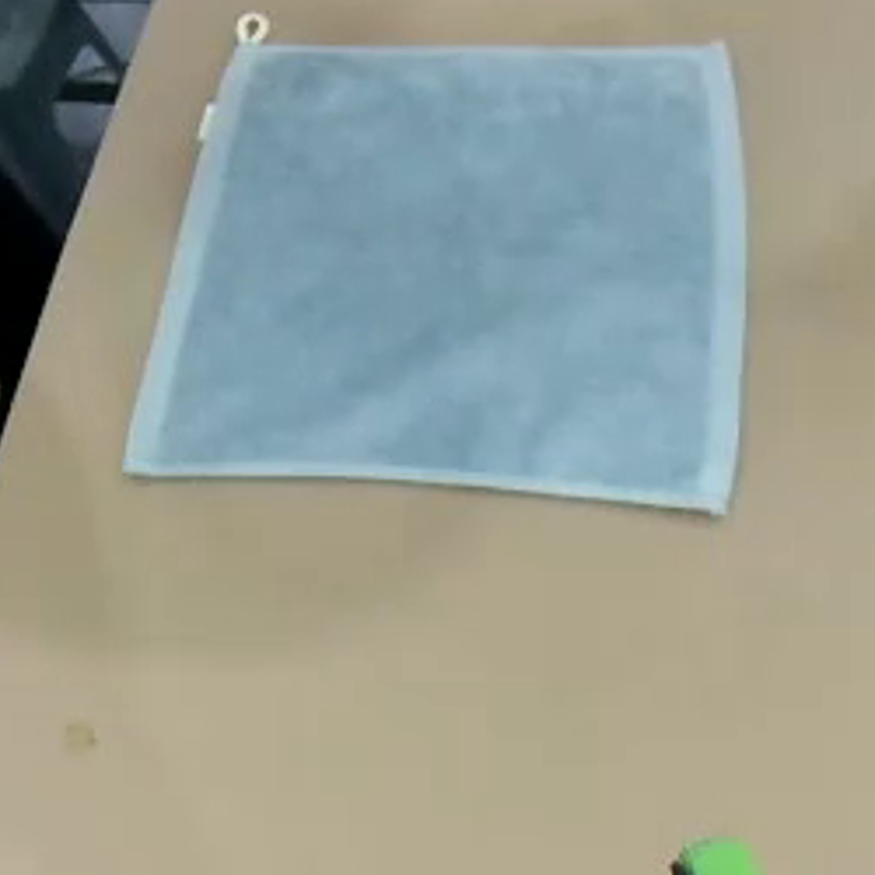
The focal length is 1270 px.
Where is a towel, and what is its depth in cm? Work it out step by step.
Location: (460, 267)
Edges: (178, 246), (744, 282)
Size in pixels = √((744 - 178)² + (282 - 246)²) = 567 px
Actual size ≈ 35.2 cm
Depth = focal length × actual size / size in pixels = 1270 × 35.2 / 567 = 78.8 cm
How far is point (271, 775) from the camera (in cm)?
64.6
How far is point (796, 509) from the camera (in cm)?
64.7
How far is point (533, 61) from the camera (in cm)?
80.6
